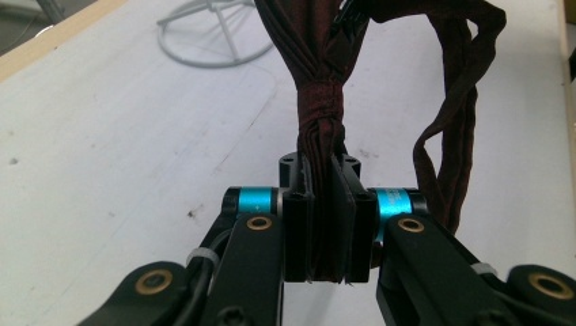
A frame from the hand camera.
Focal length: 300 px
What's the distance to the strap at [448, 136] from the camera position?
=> In camera coordinates, the strap at [448, 136] has a depth of 10.5 centimeters.
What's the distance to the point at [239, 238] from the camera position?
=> In camera coordinates, the point at [239, 238] has a depth of 6.4 centimeters.
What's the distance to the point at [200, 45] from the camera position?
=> In camera coordinates, the point at [200, 45] has a depth of 32.7 centimeters.
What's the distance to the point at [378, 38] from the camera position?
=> In camera coordinates, the point at [378, 38] has a depth of 34.3 centimeters.
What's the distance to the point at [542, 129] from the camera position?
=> In camera coordinates, the point at [542, 129] has a depth of 27.3 centimeters.
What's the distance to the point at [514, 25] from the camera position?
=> In camera coordinates, the point at [514, 25] has a depth of 37.1 centimeters.
